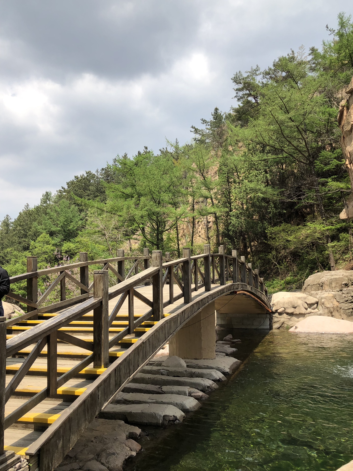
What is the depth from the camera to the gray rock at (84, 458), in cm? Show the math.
Opposite edges: (76, 459), (94, 457)
True span across the line of sight ≈ 27.4 cm
Span in the image = √((94 − 76)² + (459 − 457)²) = 18 px
Focal length ≈ 350 px
Distance from the camera = focal length × true span ÷ span in the image = 350 × 27.4 ÷ 18 = 532.8 cm
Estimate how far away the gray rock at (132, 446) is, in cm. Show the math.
Opposite edges: (126, 440), (138, 451)
True span across the line of sight ≈ 30.0 cm
Span in the image = √((138 − 126)² + (451 − 440)²) = 16 px
Distance from the camera = focal length × true span ÷ span in the image = 350 × 30.0 ÷ 16 = 656.2 cm
